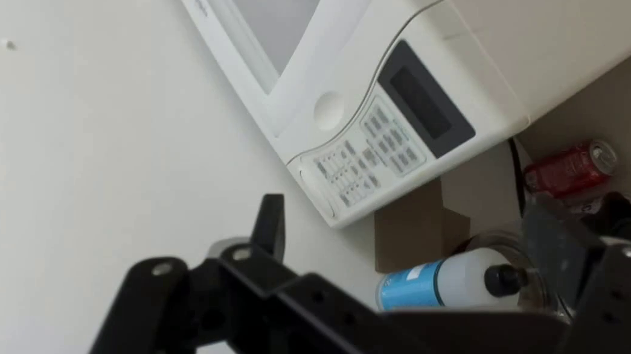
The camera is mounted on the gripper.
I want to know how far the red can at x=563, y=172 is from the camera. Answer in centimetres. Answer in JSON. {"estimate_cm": 62.6}
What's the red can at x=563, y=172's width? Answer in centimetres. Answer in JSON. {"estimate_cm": 5.9}
